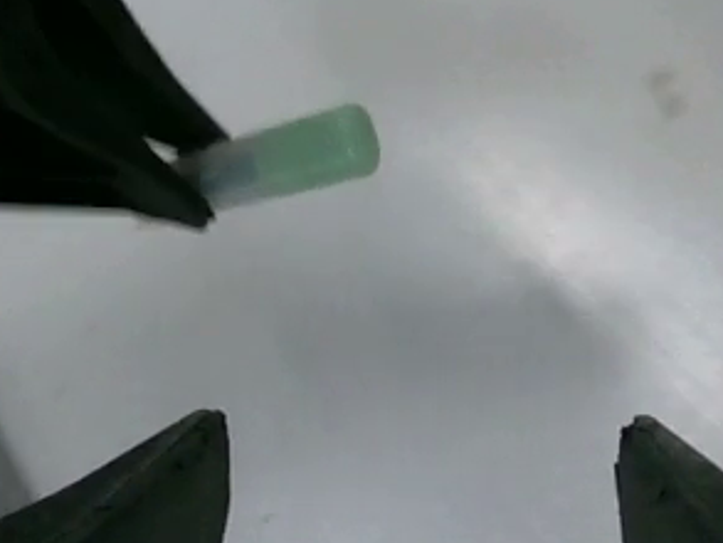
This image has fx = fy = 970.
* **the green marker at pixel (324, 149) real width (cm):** 2.1
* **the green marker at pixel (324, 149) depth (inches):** 12.0
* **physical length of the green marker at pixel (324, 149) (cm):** 6.4
